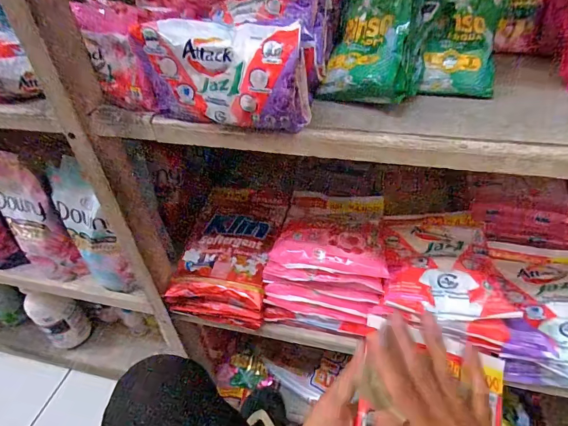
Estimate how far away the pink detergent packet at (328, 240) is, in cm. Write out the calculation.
Opposite edges: (268, 258), (385, 258)
Physical size ~ 18.5 cm
Size in the image = 385 - 268 = 117 px
Focal length ~ 370 px
Distance = focal length * physical size / size in the image = 370 * 18.5 / 117 = 58.5 cm
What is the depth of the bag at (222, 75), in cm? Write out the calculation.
Opposite edges: (144, 72), (306, 76)
Physical size ~ 14.3 cm
Size in the image = sqrt((306 - 144)**2 + (76 - 72)**2) = 162 px
Distance = focal length * physical size / size in the image = 370 * 14.3 / 162 = 32.7 cm
